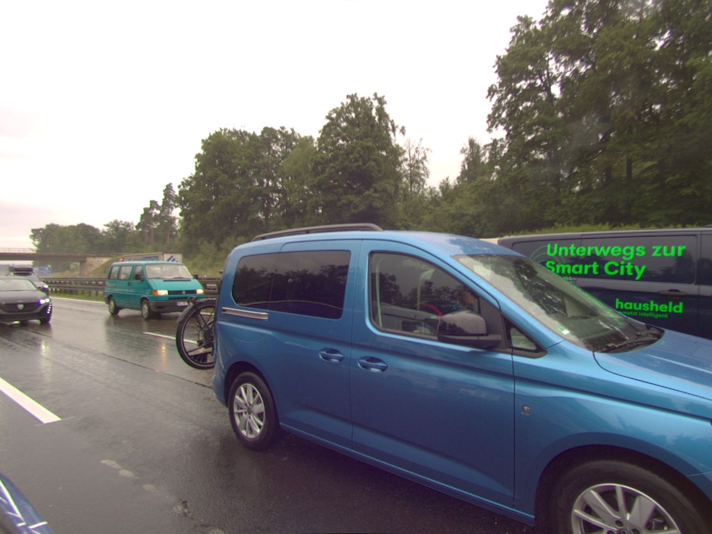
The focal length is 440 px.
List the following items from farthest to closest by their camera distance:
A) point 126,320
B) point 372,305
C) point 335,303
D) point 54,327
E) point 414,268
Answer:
1. point 126,320
2. point 54,327
3. point 372,305
4. point 335,303
5. point 414,268

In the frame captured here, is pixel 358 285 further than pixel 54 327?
No

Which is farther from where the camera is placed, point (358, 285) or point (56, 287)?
point (56, 287)

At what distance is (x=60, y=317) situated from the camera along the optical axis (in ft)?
51.4

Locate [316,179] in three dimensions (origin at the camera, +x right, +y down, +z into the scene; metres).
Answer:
(-5.03, -11.01, 57.07)

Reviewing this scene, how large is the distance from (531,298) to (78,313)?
18.5 metres

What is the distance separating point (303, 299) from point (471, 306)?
1.25 m

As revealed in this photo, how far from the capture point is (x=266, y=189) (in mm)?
76667

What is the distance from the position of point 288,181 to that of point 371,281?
246ft

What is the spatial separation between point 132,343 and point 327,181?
142ft

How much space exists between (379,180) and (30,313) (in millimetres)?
52367

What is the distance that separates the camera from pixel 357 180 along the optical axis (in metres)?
55.8

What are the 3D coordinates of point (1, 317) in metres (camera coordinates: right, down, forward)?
(-10.16, 1.42, 12.69)

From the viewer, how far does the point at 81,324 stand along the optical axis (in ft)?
44.5

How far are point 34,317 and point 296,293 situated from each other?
543 inches

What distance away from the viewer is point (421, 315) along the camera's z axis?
3829 mm

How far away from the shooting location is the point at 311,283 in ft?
10.8

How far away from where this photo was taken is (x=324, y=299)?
3.15 meters

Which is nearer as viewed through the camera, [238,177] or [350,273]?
[350,273]

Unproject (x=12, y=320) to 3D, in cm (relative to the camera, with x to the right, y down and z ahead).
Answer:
(-982, 148, 1266)

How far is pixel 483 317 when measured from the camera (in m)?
3.75

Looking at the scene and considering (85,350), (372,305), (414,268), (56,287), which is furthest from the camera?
(56,287)

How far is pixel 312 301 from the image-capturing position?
10.5 ft
